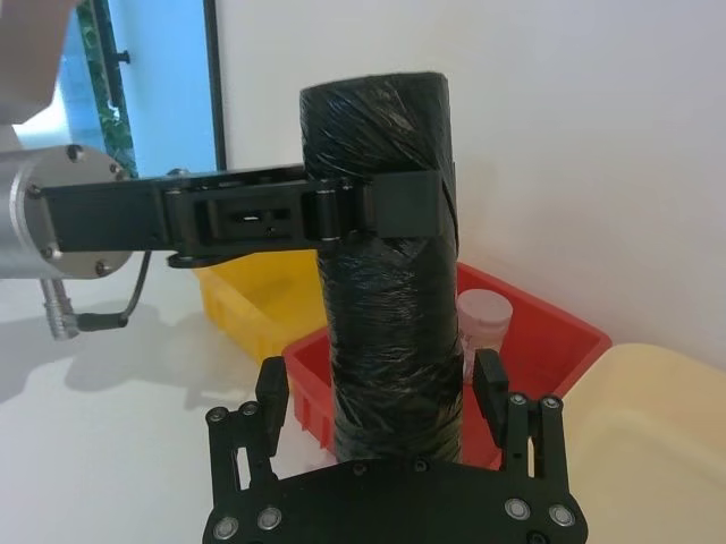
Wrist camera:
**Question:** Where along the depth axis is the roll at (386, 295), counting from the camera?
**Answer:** 13.3 centimeters.

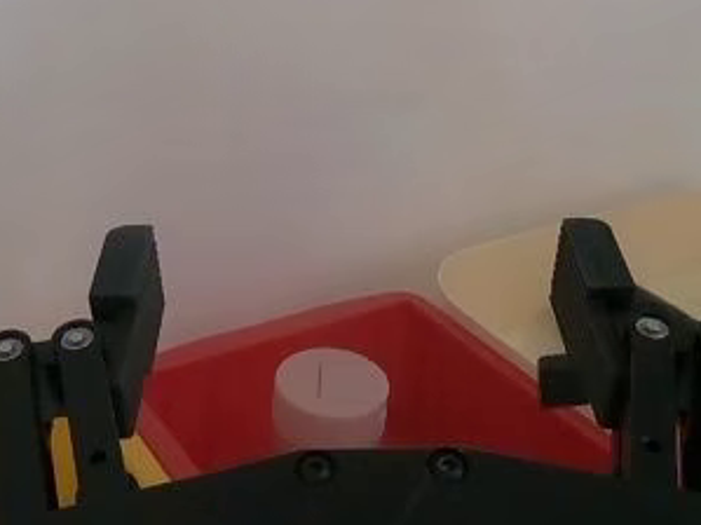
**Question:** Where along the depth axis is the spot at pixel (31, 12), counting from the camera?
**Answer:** 37.5 centimeters.

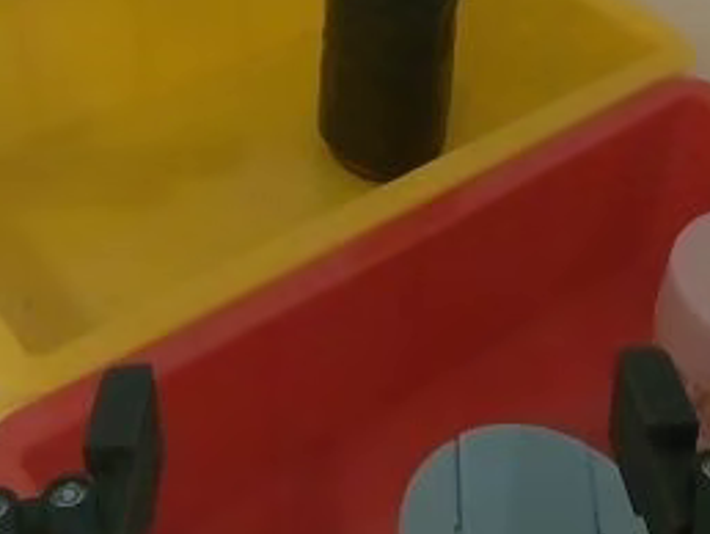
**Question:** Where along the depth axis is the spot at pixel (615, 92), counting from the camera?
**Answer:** 32.4 centimeters.

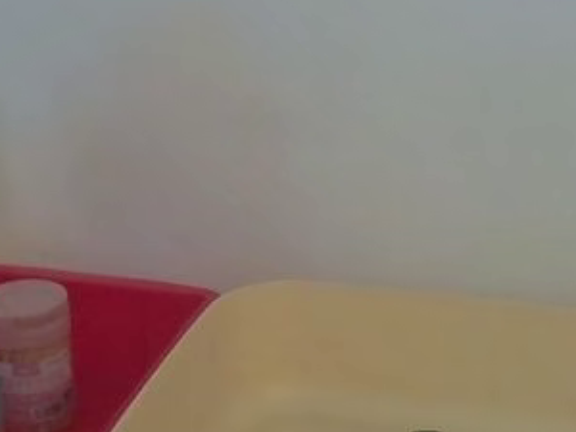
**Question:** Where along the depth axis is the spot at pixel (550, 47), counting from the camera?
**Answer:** 41.8 centimeters.

